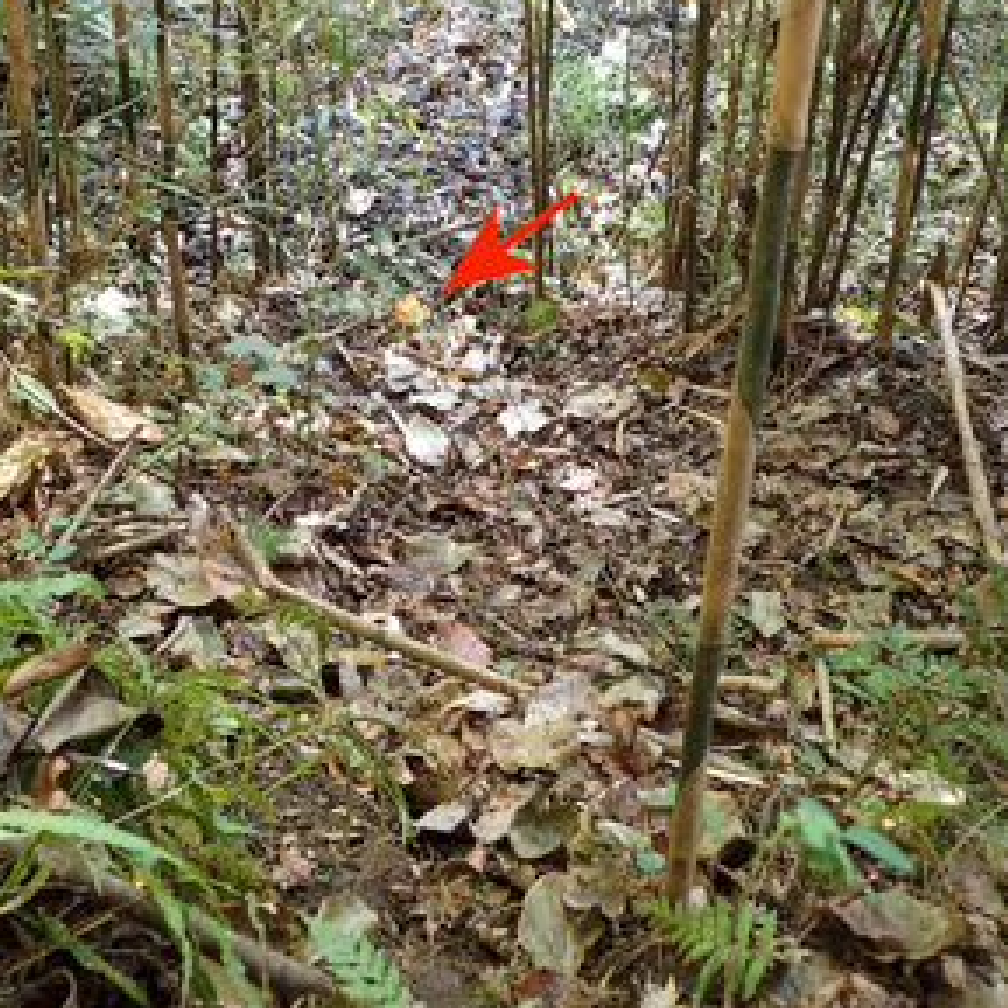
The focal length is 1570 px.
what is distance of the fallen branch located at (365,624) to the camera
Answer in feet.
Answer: about 5.3 ft
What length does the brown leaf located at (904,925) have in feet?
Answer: about 0.3 ft
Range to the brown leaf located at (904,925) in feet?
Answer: about 4.0 ft
